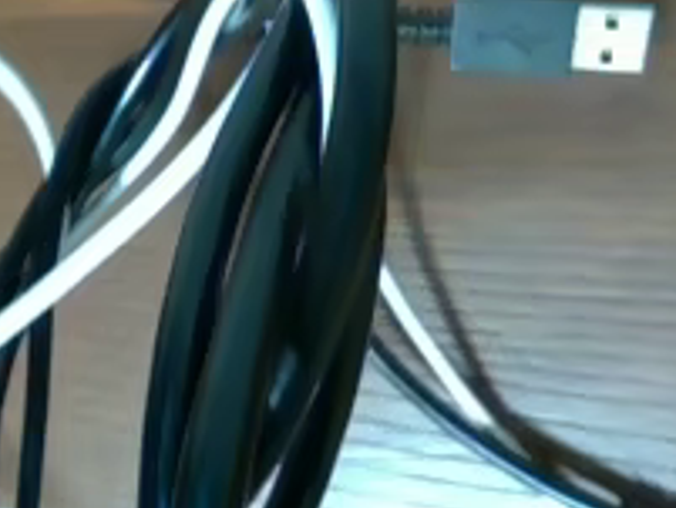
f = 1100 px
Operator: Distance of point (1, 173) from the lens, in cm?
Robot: 26.7 cm or so.
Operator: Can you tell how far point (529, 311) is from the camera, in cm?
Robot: The depth is 22.4 cm.
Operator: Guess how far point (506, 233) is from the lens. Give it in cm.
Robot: It's 22.5 cm away.
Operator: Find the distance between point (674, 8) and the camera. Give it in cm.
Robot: About 21.1 cm from the camera.
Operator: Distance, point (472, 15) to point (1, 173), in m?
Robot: The distance is about 0.124 m.
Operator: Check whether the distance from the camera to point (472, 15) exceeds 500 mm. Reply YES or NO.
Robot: NO
